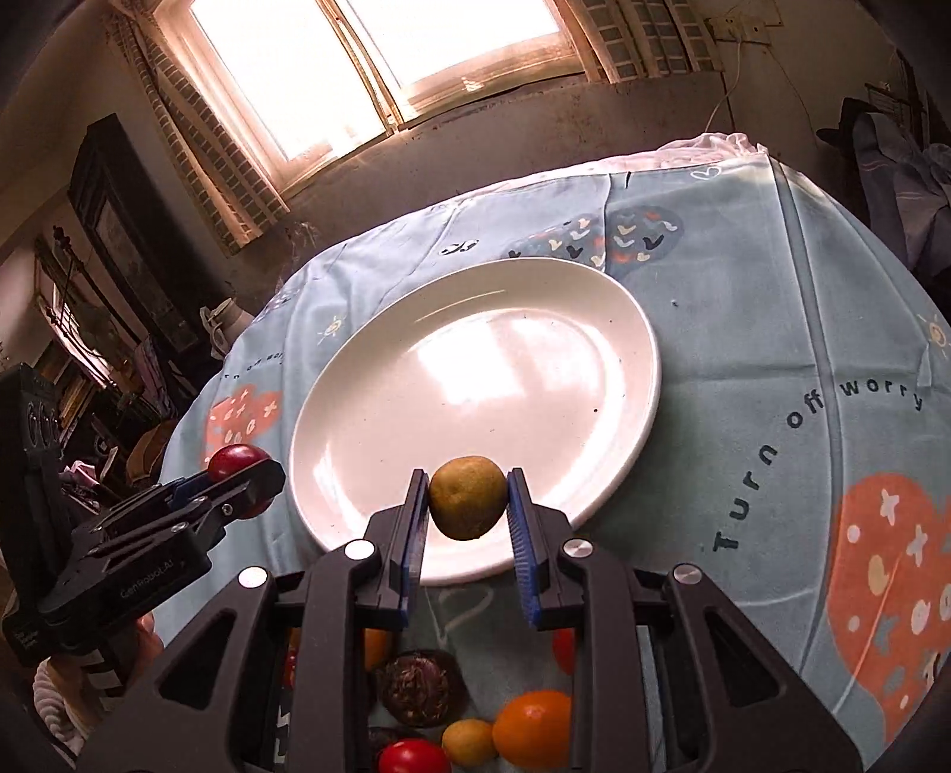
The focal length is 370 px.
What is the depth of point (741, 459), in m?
0.14
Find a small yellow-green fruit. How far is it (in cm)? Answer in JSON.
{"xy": [468, 497], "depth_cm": 10.4}
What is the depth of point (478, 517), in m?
0.10
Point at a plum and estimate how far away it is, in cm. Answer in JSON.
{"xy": [235, 461], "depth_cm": 15.8}
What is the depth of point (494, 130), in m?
0.81
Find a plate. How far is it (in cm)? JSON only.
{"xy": [476, 381], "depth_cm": 25.5}
